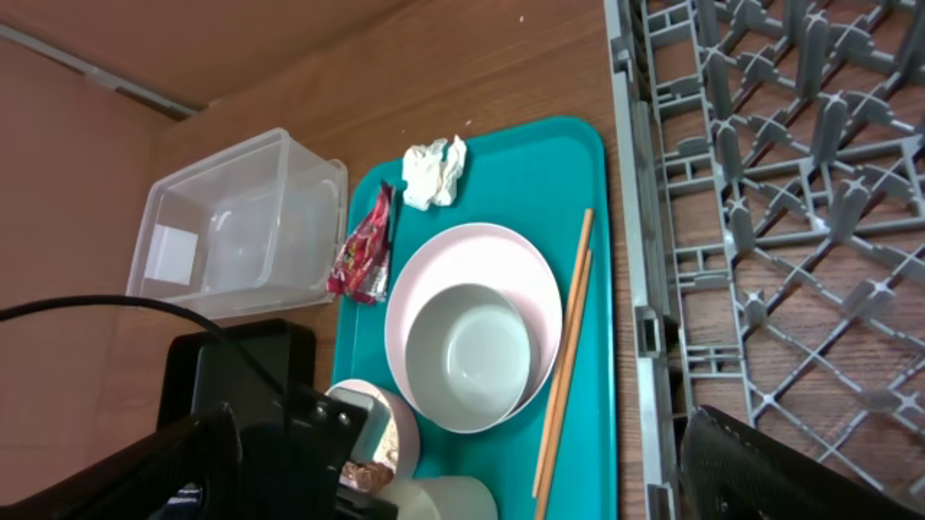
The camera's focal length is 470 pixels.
Compare the white tissue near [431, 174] and the white cup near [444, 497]: which one is closer to the gripper's fingertips?
(A) the white tissue
(B) the white cup
(B) the white cup
are my fingertips left of the plate near [477, 253]?
(A) No
(B) Yes
(B) Yes
Which way do you shift the gripper sideways to widen the gap between it and the red wrapper?
(A) left
(B) right
(B) right
Would advancing the gripper 500 millimeters along its pointing direction leave the fingertips short of the point level with the plate near [477, 253]?
(A) No
(B) Yes
(A) No
If the robot picked up the plate near [477, 253] and carried it over to the white cup, would it move up or down in the image?
(A) up
(B) down
(B) down
relative to the camera, is the white cup farther or closer than the red wrapper?
(A) closer
(B) farther
(A) closer
